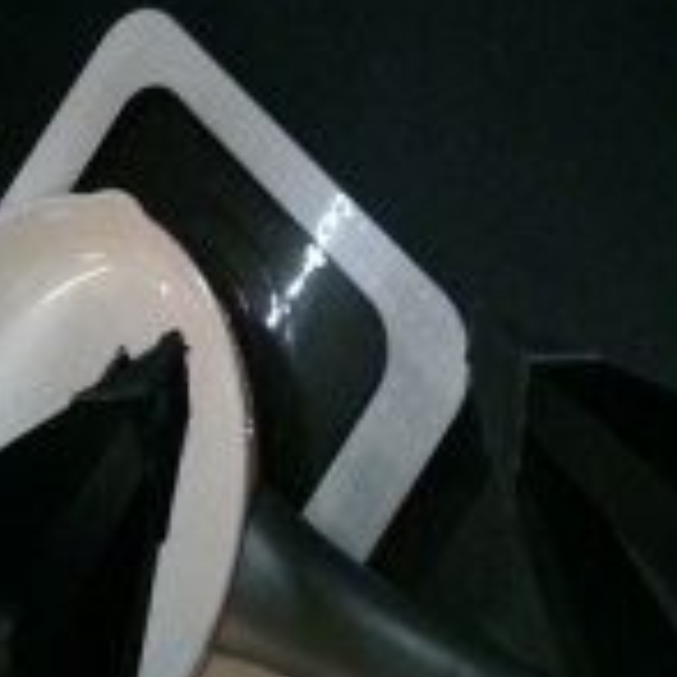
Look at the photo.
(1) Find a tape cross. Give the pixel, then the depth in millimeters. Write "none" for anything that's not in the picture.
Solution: none
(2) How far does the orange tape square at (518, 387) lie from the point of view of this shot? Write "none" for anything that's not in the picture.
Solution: none
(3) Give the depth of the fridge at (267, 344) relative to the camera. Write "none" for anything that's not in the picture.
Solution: none
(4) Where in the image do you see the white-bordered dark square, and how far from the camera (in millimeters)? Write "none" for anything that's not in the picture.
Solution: (324, 260), 222 millimeters
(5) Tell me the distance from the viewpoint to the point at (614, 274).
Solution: approximately 218 millimeters
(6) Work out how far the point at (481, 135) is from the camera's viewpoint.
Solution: approximately 233 millimeters
